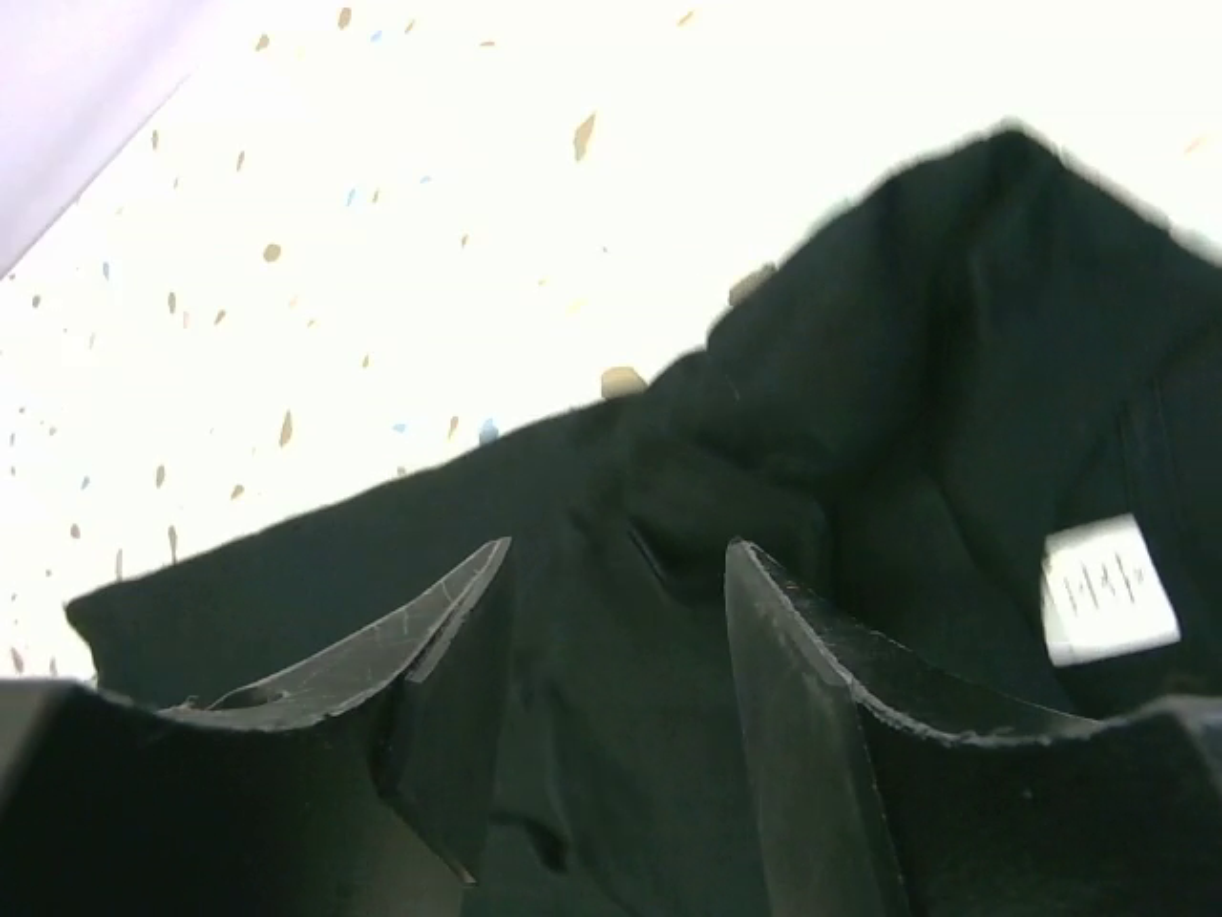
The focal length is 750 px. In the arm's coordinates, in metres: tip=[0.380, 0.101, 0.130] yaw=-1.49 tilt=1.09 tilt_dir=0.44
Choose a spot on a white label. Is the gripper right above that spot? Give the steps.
White label: pixel (1110, 610)
Where the gripper would land: (822, 555)
Offset right in the image ≈ 0.079 m
Offset up in the image ≈ -0.014 m
Image right, in the arm's axes = (cos(yaw), sin(yaw)) = (cos(-1.49), sin(-1.49)) = (0.081, -0.997)
Image up, in the arm's axes = (-sin(yaw), cos(yaw)) = (0.997, 0.081)
Move = offset right × image right + offset up × image up = 0.079 × (0.081, -0.997) + (-0.014) × (0.997, 0.081) = (-0.008, -0.080) m
Target = tip + move = (0.380, 0.101) + (-0.008, -0.080) = (0.372, 0.021) m
Length of the move = √((-0.008)² + (-0.080)²) = 0.080 m
Lined up (within 0.02 m)? 0.080 ≥ 0.02, so no
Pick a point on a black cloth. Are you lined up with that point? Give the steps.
Black cloth: pixel (978, 371)
Where the gripper would land: (822, 555)
Offset right in the image ≈ 0.052 m
Offset up in the image ≈ 0.051 m
Image right, in the arm's axes = (cos(yaw), sin(yaw)) = (cos(-1.49), sin(-1.49)) = (0.081, -0.997)
Image up, in the arm's axes = (-sin(yaw), cos(yaw)) = (0.997, 0.081)
Move = offset right × image right + offset up × image up = 0.052 × (0.081, -0.997) + 0.051 × (0.997, 0.081) = (0.055, -0.048) m
Target = tip + move = (0.380, 0.101) + (0.055, -0.048) = (0.435, 0.053) m
Length of the move = √(0.055² + (-0.048)²) = 0.073 m
Lined up (within 0.02 m)? 0.073 ≥ 0.02, so no
